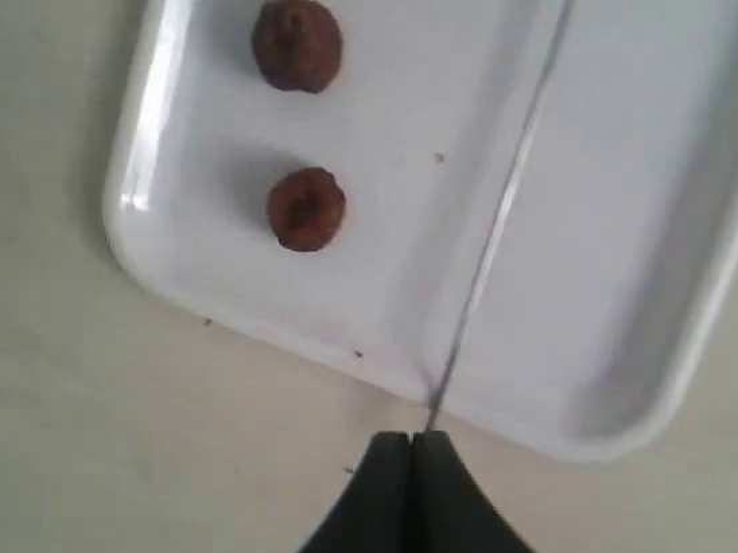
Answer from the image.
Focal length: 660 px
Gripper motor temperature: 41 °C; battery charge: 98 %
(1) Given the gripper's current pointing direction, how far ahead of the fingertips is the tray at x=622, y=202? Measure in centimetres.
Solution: 10.2cm
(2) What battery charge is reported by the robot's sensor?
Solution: The battery charge is 98 %.
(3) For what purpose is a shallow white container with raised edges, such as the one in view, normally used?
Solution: It is normally used for holding or carrying items.
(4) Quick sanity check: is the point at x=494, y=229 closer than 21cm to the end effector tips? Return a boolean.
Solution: true
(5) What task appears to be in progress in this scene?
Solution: A thin rod appears to be held over a tray containing two round objects, possibly in order to reach or pick one up.
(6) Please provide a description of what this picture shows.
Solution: The picture shows a white tray on a pale surface, holding two round, reddish-brown objects, with a long, thin rod extending over it from a dark tip at the bottom edge and a few small dark specks nearby.
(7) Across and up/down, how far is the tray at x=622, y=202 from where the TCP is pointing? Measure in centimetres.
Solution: right by 6.7cm, up by 2.8cm
